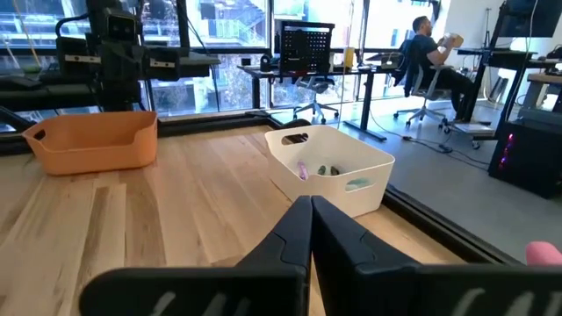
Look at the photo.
<question>Tell me the distance from the camera to the spot at <281, 71>. In m, please. Round it.</question>
<answer>The spot at <281, 71> is at a depth of 2.5 metres.</answer>
<question>Is the spot at <543, 97> or is the spot at <370, 129> the farther one from the camera?</question>
<answer>As for the spot at <543, 97> and the spot at <370, 129>, the farther away is the spot at <370, 129>.</answer>
<question>Any idea how far the spot at <370, 129> is from the spot at <122, 99>? In m, please. Round it.</question>
<answer>Between the spot at <370, 129> and the spot at <122, 99>, the distance is 3.4 metres.</answer>
<question>I need to know which is nearer the camera, the spot at <122, 99> or the spot at <378, 16>.</question>
<answer>Depth-wise, of the spot at <122, 99> and the spot at <378, 16>, the nearer is the spot at <122, 99>.</answer>
<question>At what distance from the camera does the spot at <78, 87> appear? In m, please. Round it.</question>
<answer>The spot at <78, 87> sits 0.9 metres from the camera.</answer>
<question>What is the distance between the camera and the spot at <299, 92>? In m, please. Round it.</question>
<answer>From the viewpoint of this photo, the spot at <299, 92> is 4.2 metres away.</answer>
